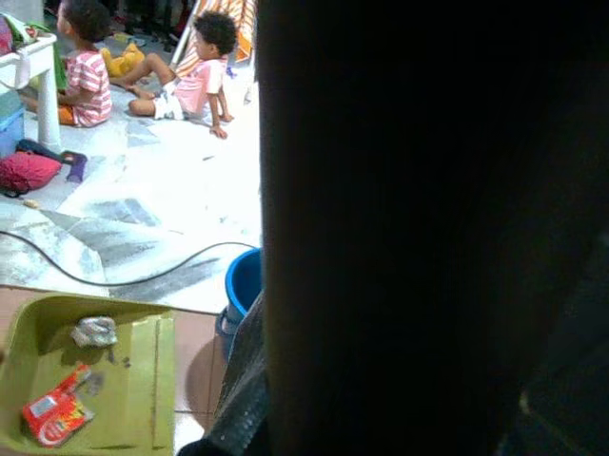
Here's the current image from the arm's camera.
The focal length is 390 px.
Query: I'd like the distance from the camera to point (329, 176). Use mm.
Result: 63
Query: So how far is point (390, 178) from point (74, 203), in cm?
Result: 139.6
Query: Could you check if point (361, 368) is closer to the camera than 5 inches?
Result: Yes
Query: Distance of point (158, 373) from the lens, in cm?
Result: 76.9
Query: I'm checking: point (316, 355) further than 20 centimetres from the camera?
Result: No
